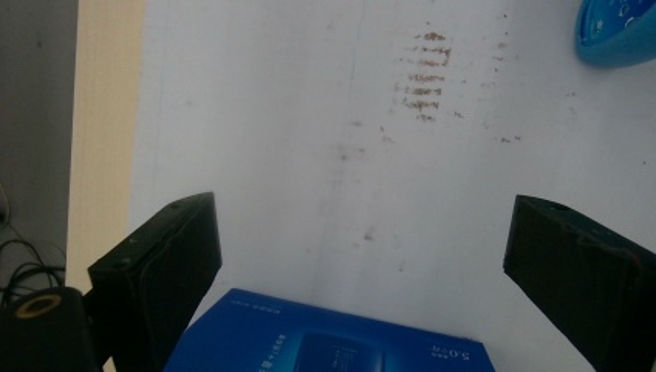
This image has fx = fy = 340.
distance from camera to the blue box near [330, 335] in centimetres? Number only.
28.2
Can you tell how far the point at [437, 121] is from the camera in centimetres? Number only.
28.7
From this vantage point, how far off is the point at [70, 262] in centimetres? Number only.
38.5
